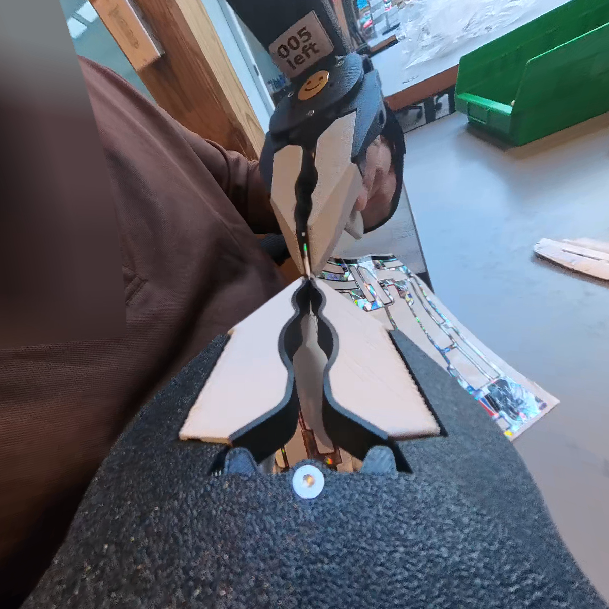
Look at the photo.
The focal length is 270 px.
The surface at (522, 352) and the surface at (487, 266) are 0.101 m apart.
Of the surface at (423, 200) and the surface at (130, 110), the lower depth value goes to the surface at (130, 110).
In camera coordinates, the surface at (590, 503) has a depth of 0.134 m.
